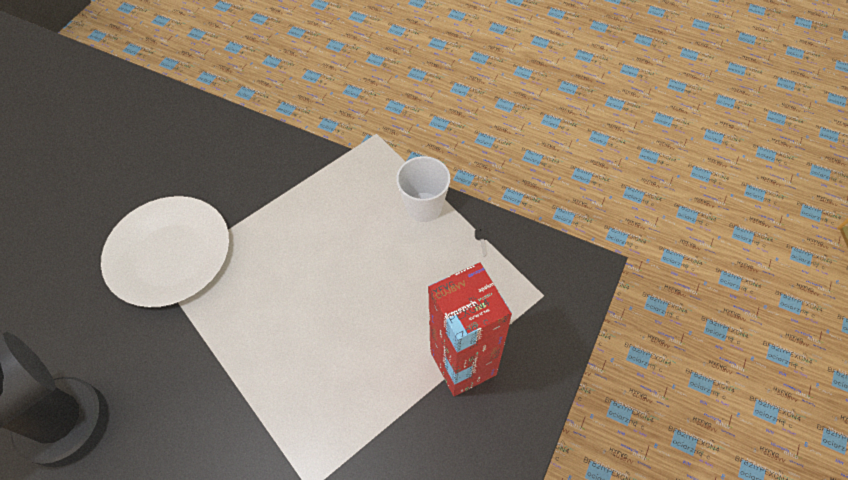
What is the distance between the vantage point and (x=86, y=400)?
0.836 m

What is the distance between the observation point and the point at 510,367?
2.900ft

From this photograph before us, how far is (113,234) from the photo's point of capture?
979 mm

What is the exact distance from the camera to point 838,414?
4.867 ft

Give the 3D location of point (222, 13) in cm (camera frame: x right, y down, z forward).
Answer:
(-70.7, -79.5, 221.3)

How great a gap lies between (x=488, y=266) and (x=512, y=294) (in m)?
0.058

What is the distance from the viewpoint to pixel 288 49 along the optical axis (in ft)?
6.951

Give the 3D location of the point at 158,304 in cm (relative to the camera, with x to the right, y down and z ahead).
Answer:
(-38.6, 9.4, 91.7)

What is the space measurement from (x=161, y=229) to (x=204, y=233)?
0.072 m

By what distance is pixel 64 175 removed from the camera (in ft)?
3.495

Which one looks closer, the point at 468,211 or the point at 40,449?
the point at 40,449

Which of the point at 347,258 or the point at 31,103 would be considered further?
the point at 31,103

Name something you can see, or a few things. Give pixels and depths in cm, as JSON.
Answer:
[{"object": "cup", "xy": [423, 185], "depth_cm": 101.5}]

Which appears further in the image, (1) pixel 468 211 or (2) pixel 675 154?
(2) pixel 675 154

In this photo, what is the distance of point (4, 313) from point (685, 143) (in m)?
1.745

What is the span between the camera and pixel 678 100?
77.72 inches

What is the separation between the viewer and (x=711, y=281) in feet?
5.450

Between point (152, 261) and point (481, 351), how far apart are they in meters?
0.545
